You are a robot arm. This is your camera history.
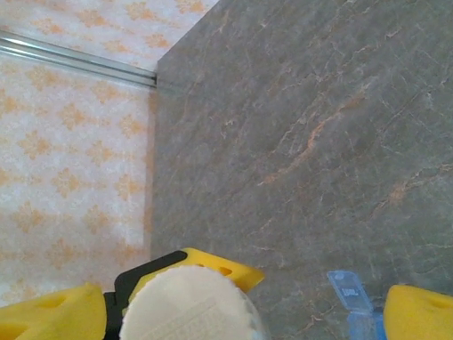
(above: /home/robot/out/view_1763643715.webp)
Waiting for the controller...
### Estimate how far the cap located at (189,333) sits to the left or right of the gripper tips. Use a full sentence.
Taken left-right from the claw, the cap located at (189,333) is located 1.6 cm left.

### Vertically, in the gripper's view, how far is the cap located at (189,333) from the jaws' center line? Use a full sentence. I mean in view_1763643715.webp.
To line the gripper up with the cap located at (189,333) in its own frame, it must move 1.4 cm down.

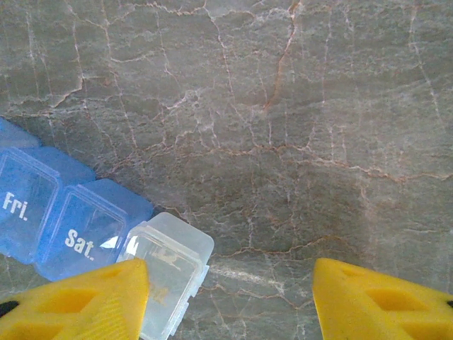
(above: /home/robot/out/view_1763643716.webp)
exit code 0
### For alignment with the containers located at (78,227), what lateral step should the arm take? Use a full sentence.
Measured sideways from the fingers, the position of the containers located at (78,227) is 5.4 cm left.

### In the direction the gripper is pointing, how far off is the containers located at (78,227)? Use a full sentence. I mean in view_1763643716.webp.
The axial distance from the jaws to the containers located at (78,227) is 1.0 cm.

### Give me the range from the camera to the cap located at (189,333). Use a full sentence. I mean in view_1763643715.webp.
Relative to the camera, the cap located at (189,333) sits at a depth of 10.1 cm.

